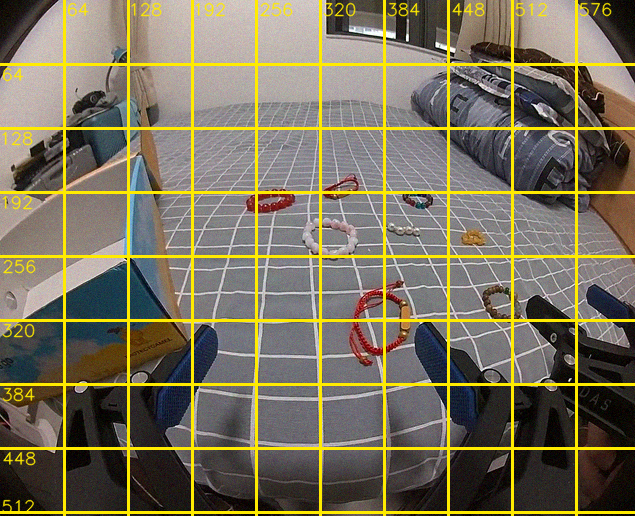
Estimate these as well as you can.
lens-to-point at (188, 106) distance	102 cm
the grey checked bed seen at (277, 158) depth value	57 cm
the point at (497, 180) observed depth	58 cm
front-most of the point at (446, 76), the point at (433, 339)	the point at (433, 339)
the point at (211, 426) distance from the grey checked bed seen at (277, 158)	58 cm
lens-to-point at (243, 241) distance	30 cm
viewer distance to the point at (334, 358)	19 cm
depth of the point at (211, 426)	14 cm
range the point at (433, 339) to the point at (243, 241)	26 cm
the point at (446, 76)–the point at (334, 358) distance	126 cm
